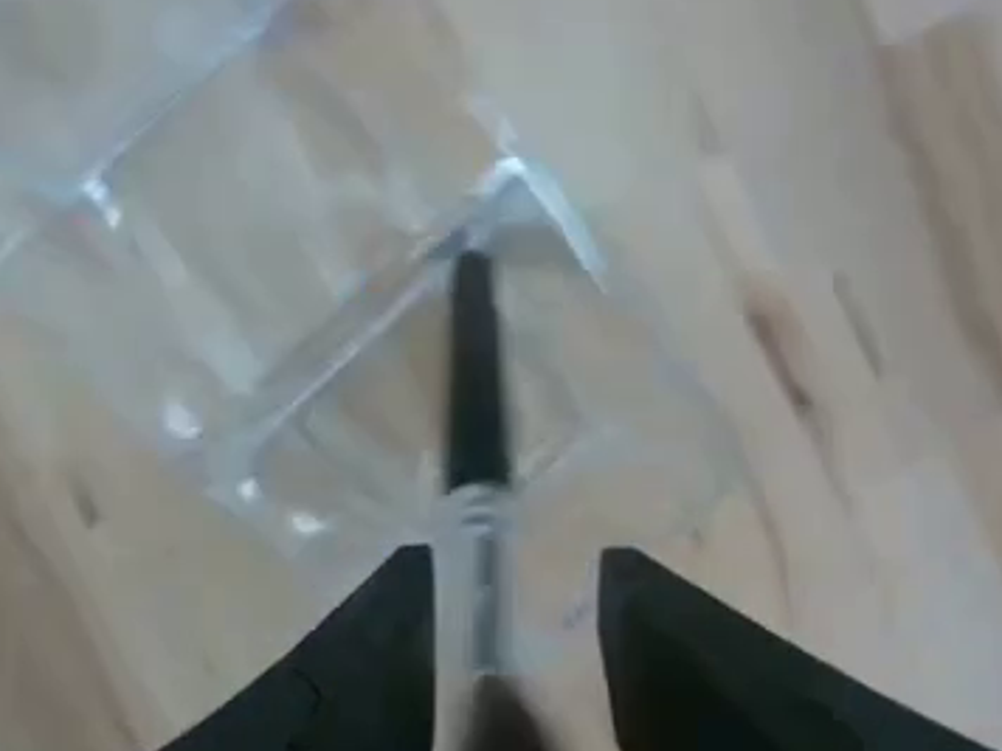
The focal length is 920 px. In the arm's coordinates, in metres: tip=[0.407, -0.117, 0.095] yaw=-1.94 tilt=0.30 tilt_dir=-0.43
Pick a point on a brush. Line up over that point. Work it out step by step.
Brush: pixel (477, 431)
Spot straight below the gripper: (469, 474)
Error right in the picture ≈ 0.001 m
Error up in the picture ≈ 0.010 m
Picture right, in the arm's axes = (cos(yaw), sin(yaw)) = (cos(-1.94), sin(-1.94)) = (-0.361, -0.933)
Picture up, in the arm's axes = (-sin(yaw), cos(yaw)) = (0.933, -0.361)
Move = error right × picture right + error up × picture up = 0.001 × (-0.361, -0.933) + 0.010 × (0.933, -0.361) = (0.009, -0.005) m
Goal = tip + move = (0.407, -0.117) + (0.009, -0.005) = (0.416, -0.122) m
Length of the move = √(0.009² + (-0.005)²) = 0.010 m
Lined up before moving (within 0.02 m)? 0.010 < 0.02, so yes
